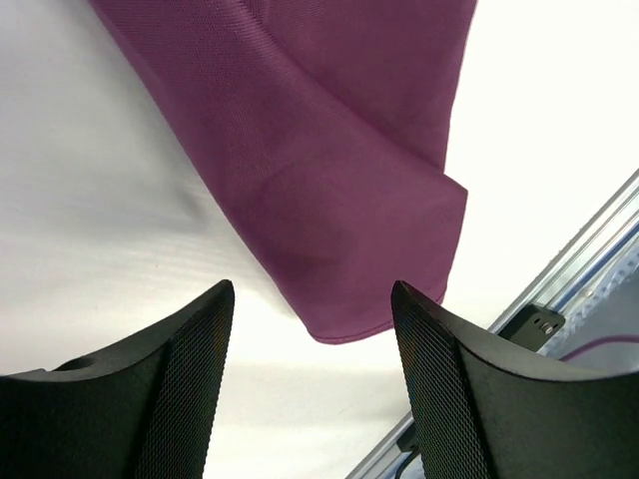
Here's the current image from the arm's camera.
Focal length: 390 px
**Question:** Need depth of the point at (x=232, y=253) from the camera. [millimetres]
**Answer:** 177 millimetres

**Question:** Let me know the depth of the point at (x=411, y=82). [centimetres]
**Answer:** 14.3 centimetres

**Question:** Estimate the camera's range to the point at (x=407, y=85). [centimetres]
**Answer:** 14.3 centimetres

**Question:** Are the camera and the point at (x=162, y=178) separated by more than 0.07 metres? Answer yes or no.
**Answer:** yes

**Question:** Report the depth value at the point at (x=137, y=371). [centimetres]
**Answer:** 7.1 centimetres

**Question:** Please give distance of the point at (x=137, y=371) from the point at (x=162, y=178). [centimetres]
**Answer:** 9.0 centimetres

